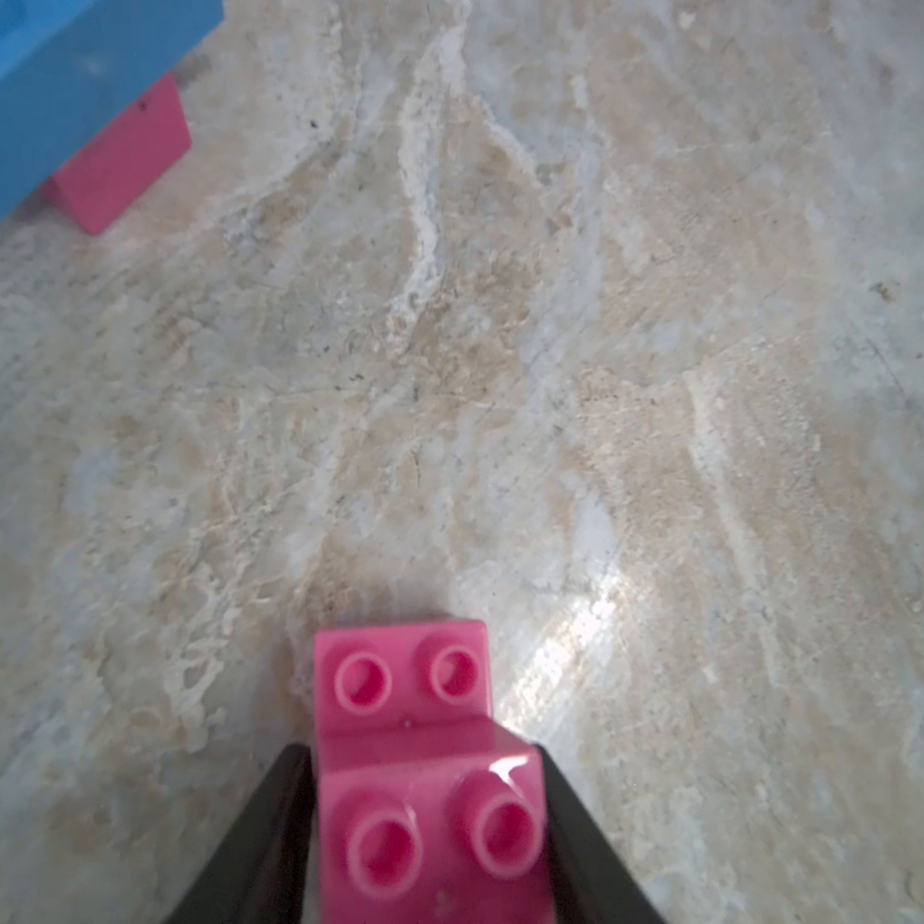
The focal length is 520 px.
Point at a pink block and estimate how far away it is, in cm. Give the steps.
Position in the image: (136, 148)
Opposite edges: (67, 213), (181, 105)
Span in the image = sqrt((181 - 67)^2 + (213 - 105)^2) = 157 px
True span: about 3.3 cm
Depth = focal length * true span / span in the image = 520 * 3.3 / 157 = 10.9 cm
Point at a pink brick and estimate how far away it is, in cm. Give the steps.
Position in the image: (429, 794)
Opposite edges: (320, 825), (546, 819)
Span in the image = sqrt((546 - 320)^2 + (825 - 819)^2) = 226 px
True span: about 2.9 cm
Depth = focal length * true span / span in the image = 520 * 2.9 / 226 = 6.7 cm
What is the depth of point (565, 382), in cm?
13.1
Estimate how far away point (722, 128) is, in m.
0.16
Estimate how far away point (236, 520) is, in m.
0.11
